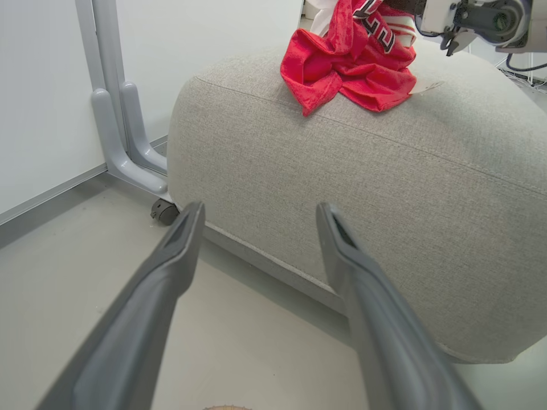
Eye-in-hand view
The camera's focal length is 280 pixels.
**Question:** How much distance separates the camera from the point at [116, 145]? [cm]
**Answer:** 55.0cm

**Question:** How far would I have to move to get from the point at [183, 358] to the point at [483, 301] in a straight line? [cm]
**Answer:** 36.2cm

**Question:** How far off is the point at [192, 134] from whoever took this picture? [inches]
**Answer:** 14.5in

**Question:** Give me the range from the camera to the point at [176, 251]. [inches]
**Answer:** 3.3in

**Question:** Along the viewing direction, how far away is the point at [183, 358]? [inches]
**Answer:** 14.8in

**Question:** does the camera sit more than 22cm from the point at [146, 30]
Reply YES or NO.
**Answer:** YES

